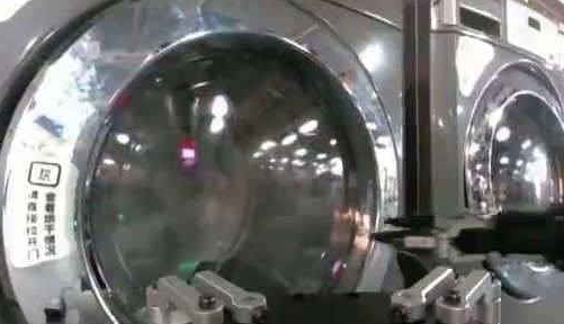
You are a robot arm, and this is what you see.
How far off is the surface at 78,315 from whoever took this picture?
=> 36.3 centimetres
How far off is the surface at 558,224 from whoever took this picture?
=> 31.5 centimetres
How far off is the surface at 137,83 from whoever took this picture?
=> 42.9 centimetres
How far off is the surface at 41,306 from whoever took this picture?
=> 35.4 centimetres
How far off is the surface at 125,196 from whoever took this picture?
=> 43.6 centimetres
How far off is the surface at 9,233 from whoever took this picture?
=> 34.9 centimetres
